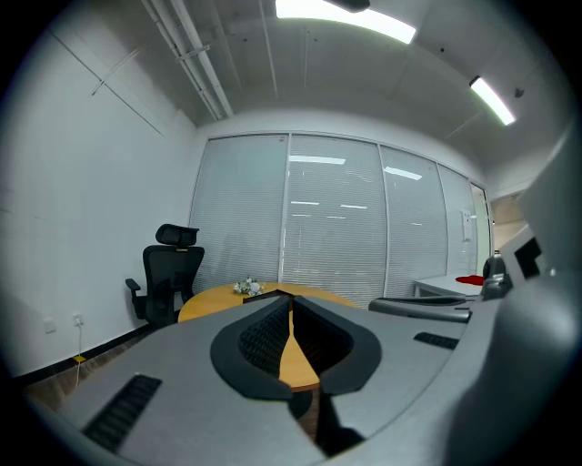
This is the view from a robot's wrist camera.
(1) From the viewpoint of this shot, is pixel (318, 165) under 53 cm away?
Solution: No.
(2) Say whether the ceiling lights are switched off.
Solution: No, the ceiling lights are on.
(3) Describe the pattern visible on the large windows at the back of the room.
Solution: They show thin horizontal lines, like closed slatted blinds.
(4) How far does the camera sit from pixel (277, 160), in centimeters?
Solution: 132 cm.
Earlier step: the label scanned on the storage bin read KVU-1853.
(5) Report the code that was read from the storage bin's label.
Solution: KVU-1853
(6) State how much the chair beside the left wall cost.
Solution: Can't tell from the photo.
